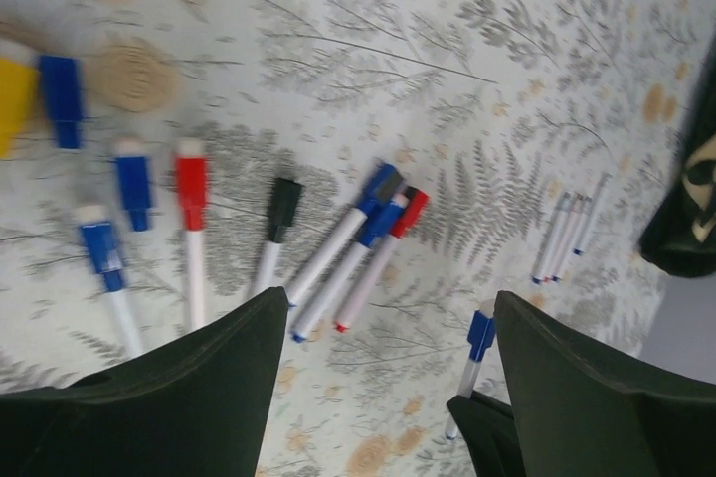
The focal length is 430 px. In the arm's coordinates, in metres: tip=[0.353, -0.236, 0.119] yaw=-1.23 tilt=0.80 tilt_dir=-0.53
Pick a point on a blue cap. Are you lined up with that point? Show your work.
Blue cap: pixel (58, 69)
Going straight down, the gripper lands at: (276, 220)
Gap right in the picture ~ -0.074 m
Gap up in the picture ~ 0.074 m
Picture right, in the arm's axes = (cos(yaw), sin(yaw)) = (cos(-1.23), sin(-1.23)) = (0.334, -0.942)
Picture up, in the arm's axes = (-sin(yaw), cos(yaw)) = (0.942, 0.334)
Move = gap right * picture right + gap up * picture up = -0.074 * (0.334, -0.942) + 0.074 * (0.942, 0.334) = (0.045, 0.094) m
New position = tip + move = (0.353, -0.236) + (0.045, 0.094) = (0.398, -0.142) m
Distance to move = sqrt(0.045**2 + 0.094**2) = 0.104 m
Lined up (within 0.02 m)? 0.104 >= 0.02, so no
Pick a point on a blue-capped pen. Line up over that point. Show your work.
Blue-capped pen: pixel (383, 219)
Going straight down, the gripper lands at: (276, 220)
Gap right in the picture ~ 0.067 m
Gap up in the picture ~ -0.012 m
Picture right, in the arm's axes = (cos(yaw), sin(yaw)) = (cos(-1.23), sin(-1.23)) = (0.334, -0.942)
Picture up, in the arm's axes = (-sin(yaw), cos(yaw)) = (0.942, 0.334)
Move = gap right * picture right + gap up * picture up = 0.067 * (0.334, -0.942) + (-0.012) * (0.942, 0.334) = (0.011, -0.067) m
New position = tip + move = (0.353, -0.236) + (0.011, -0.067) = (0.364, -0.303) m
Distance to move = sqrt(0.011**2 + (-0.067)**2) = 0.068 m
Lined up before the move (within 0.02 m)? 0.068 >= 0.02, so no
